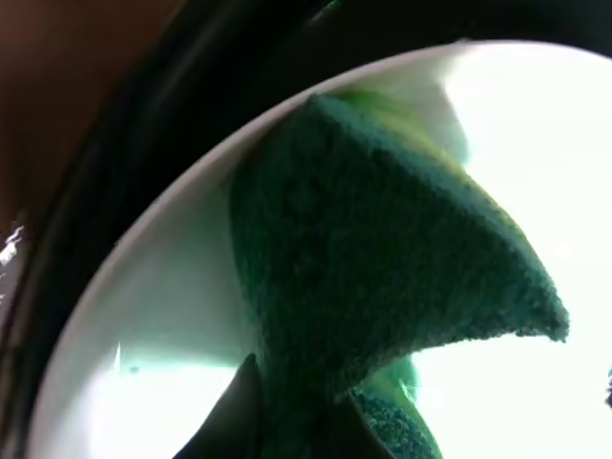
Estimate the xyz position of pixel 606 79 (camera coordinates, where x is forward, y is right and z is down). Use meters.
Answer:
(0.123, 0.086, -0.043)

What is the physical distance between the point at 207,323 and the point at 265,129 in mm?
55

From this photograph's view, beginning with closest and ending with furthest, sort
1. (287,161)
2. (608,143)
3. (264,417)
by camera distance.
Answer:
(264,417) < (287,161) < (608,143)

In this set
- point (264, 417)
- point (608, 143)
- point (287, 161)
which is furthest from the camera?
point (608, 143)

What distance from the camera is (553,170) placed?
0.14 metres

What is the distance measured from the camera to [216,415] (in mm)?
65

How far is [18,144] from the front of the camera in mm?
78

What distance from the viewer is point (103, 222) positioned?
0.301ft

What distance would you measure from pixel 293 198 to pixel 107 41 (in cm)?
4.9

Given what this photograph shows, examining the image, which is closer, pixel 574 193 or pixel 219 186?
pixel 219 186

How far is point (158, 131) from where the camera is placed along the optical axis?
9.0 centimetres

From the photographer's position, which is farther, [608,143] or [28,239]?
[608,143]

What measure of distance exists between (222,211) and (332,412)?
5.6 cm

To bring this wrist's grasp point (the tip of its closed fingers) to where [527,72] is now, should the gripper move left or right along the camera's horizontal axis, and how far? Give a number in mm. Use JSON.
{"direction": "right", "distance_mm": 65}

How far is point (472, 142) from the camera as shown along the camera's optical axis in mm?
124

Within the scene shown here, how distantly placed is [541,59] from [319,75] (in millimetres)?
60

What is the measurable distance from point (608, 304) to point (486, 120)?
100mm

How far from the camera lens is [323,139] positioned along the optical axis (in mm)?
97

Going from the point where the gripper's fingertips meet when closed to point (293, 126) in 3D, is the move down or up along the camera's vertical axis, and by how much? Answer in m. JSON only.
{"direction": "up", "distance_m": 0.058}

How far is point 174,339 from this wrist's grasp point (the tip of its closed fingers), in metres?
0.04

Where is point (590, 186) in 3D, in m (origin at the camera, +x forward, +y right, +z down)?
(0.144, 0.096, -0.014)

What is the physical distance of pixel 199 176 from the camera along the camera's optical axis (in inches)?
3.80

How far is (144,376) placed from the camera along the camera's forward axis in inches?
4.42

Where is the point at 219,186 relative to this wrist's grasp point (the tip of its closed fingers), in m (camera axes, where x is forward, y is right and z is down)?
(0.007, -0.015, -0.045)

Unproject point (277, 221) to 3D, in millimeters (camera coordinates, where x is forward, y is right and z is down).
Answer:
(96, -7, -2)

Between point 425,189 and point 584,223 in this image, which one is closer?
point 425,189

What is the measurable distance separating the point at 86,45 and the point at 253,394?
0.07 metres
